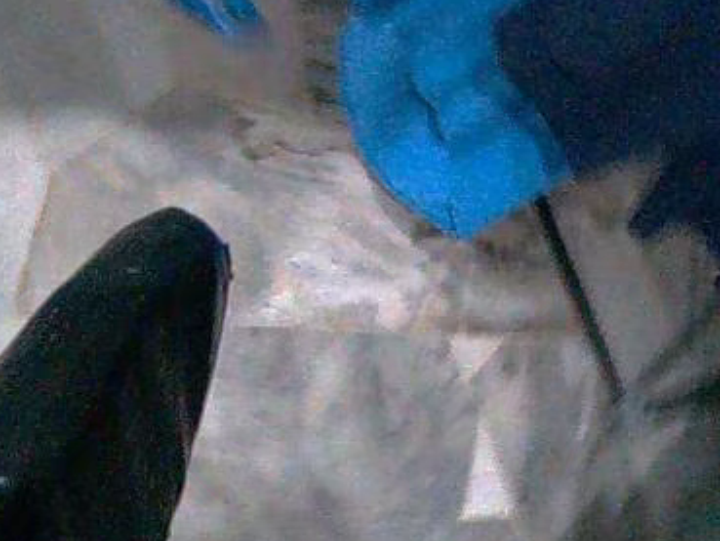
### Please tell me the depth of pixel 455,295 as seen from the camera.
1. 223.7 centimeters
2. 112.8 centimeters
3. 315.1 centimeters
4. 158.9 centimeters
2.

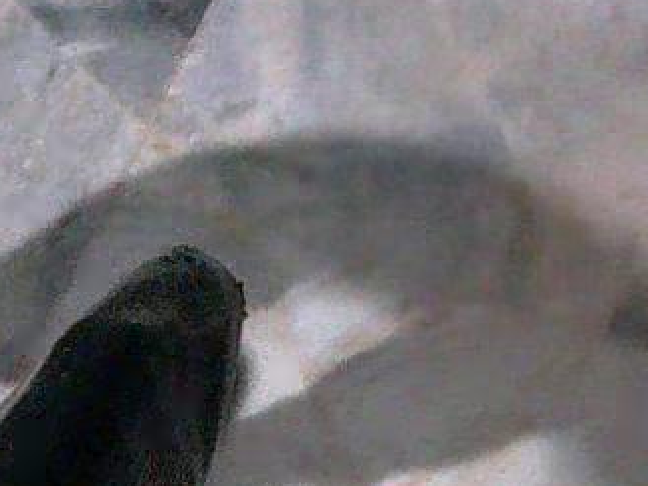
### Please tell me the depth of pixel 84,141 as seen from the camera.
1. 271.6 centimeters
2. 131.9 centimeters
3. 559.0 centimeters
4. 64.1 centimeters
4.

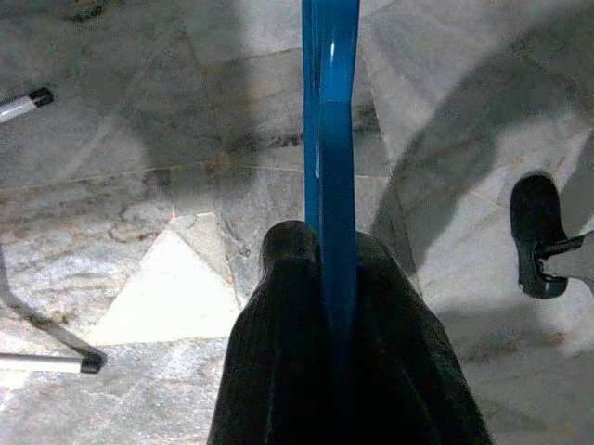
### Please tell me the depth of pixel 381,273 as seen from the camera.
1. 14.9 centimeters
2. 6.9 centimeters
2.

